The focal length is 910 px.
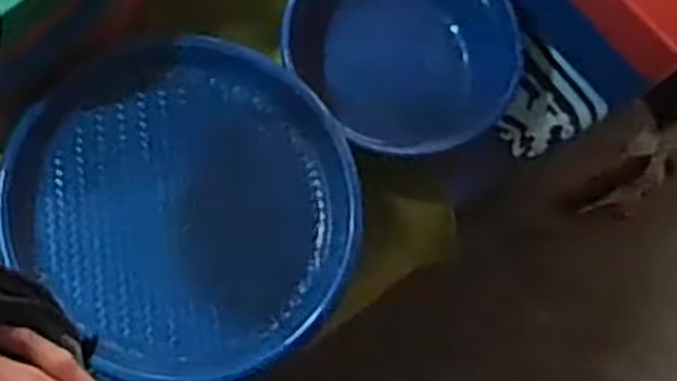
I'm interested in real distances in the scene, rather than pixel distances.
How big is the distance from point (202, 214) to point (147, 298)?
0.105m

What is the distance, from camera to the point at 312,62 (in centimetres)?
113.2

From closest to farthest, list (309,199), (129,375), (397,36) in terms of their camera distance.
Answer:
(129,375) → (309,199) → (397,36)

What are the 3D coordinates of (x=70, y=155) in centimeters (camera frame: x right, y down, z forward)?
(-27.2, -3.7, 90.3)

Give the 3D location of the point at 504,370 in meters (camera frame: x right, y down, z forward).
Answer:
(0.291, 0.324, 1.700)

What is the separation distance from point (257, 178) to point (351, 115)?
0.828 ft

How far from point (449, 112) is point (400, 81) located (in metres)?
0.072

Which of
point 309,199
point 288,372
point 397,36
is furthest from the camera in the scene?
point 288,372

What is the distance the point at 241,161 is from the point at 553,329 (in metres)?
0.942

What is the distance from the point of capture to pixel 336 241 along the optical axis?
3.021 feet

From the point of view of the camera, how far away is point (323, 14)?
110.7 centimetres

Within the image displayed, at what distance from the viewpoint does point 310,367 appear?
1540 mm

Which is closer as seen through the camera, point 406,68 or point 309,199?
point 309,199

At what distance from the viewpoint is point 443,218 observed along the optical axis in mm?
1124

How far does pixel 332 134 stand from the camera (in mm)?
928

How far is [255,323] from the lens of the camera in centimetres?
89.3

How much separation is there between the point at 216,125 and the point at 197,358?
24.7 cm

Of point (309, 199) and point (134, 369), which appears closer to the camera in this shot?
point (134, 369)

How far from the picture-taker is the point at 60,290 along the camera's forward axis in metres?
0.865

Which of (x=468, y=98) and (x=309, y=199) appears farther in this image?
(x=468, y=98)

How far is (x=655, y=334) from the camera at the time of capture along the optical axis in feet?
5.760

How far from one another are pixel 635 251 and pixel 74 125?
114.0 centimetres

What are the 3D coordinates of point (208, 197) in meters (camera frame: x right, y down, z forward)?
(-0.134, 0.007, 0.938)
